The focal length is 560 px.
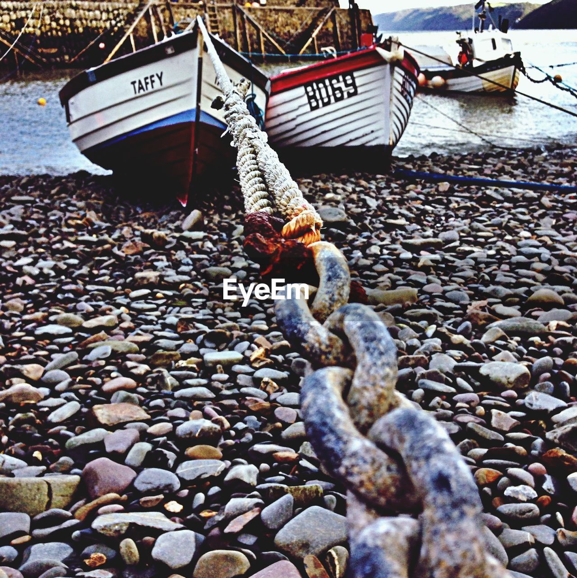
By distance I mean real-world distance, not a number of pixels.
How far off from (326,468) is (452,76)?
19.9 metres

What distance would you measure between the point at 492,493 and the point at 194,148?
17.5ft

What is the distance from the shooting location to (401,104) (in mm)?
8688

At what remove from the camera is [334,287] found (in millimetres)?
1046

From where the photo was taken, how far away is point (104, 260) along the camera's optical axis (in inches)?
195

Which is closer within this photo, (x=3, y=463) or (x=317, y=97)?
(x=3, y=463)

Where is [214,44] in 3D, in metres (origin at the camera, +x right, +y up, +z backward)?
(-0.82, 2.71, -6.22)

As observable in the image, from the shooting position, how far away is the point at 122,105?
6719mm

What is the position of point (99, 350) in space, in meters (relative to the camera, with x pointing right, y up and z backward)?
(-1.10, -0.36, -3.26)

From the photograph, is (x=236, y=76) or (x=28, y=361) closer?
(x=28, y=361)

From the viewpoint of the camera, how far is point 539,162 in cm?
890

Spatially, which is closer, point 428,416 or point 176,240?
point 428,416

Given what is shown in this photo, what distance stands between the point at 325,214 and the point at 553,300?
2669 millimetres

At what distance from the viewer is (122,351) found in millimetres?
3271

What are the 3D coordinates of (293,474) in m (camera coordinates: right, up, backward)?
(0.02, -0.73, -2.21)

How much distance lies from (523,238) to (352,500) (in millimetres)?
4962

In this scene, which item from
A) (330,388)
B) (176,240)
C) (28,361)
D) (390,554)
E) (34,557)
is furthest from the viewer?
(176,240)

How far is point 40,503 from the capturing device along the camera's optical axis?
2035 mm

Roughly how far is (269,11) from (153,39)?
265 inches

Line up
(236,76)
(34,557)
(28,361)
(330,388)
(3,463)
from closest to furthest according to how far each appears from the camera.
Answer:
1. (330,388)
2. (34,557)
3. (3,463)
4. (28,361)
5. (236,76)

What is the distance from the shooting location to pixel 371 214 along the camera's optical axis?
6090mm

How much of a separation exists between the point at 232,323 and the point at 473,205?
3743 mm

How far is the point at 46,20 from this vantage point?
26.6 metres
